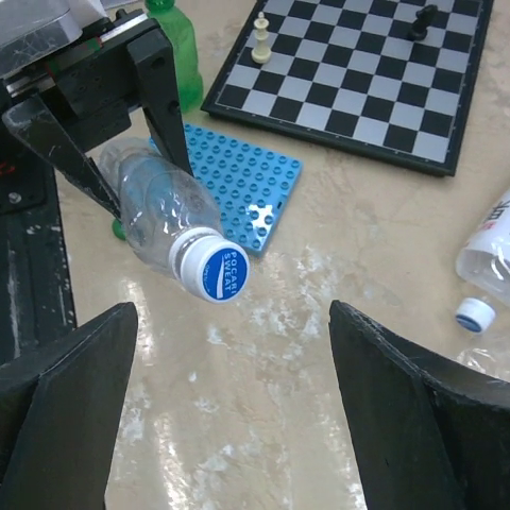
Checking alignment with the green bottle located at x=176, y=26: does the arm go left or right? left
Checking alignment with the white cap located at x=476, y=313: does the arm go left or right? right
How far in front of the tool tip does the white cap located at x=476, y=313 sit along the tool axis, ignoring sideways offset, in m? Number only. 0.122
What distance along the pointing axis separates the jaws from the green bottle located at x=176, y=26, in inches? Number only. 15.7
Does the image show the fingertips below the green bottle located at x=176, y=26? yes
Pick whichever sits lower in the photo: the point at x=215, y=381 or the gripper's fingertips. the point at x=215, y=381
